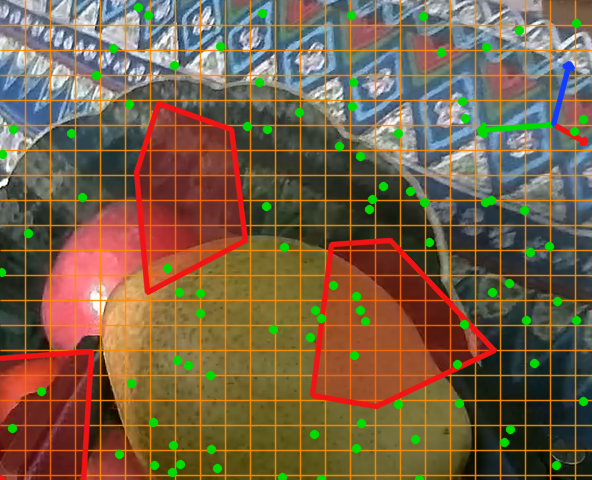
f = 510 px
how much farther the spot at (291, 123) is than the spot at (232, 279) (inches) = 6
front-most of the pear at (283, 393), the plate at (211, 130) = pear
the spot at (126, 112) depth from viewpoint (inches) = 9
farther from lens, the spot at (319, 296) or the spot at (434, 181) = spot at (434, 181)
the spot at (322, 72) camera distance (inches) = 9
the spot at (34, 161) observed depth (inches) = 9
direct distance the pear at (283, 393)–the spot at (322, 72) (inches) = 7
